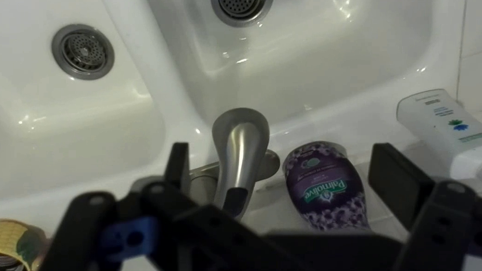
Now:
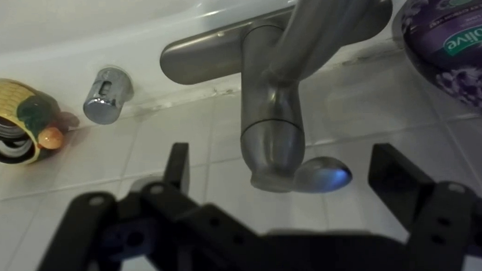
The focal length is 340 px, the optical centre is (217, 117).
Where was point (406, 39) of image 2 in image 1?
[287, 185]
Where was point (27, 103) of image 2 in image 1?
[23, 238]
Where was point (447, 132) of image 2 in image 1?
hidden
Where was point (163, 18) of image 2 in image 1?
[131, 171]
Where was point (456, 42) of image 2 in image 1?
[309, 194]
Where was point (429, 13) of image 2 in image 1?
[297, 169]
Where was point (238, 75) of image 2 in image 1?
hidden
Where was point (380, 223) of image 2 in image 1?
out of view
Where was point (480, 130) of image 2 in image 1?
hidden
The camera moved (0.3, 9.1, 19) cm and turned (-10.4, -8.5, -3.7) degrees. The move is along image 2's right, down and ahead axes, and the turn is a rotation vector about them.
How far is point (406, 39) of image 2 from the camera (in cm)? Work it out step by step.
Same point in image 1: (287, 185)
Lens distortion: small
Corrected for the turn = (287, 185) rotated by (10.4, 8.5, 3.7) degrees = (337, 130)
Parallax in y = 130 - 39 = 91 px
Pixels from centre = 130 - 117 = 13 px
Depth = (focal length * move down - pixels from centre * move ahead) / parallax = (340 * 9.1 - 13 * 19) / 91 = (3094 - 247) / 91 = 2847 / 91 = 31.3 cm
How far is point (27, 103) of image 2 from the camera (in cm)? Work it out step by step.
Same point in image 1: (23, 238)
Lens distortion: small
Corrected for the turn = (23, 238) rotated by (10.4, 8.5, 3.7) degrees = (87, 157)
Parallax in x = 87 - 27 = 60 px
Pixels from centre = 87 - 217 = -130 px
Depth = (focal length * move right - pixels from centre * move ahead) / parallax = (340 * 0.3 - (-130) * 19) / 60 = (102 - (-2470)) / 60 = 2572 / 60 = 42.9 cm
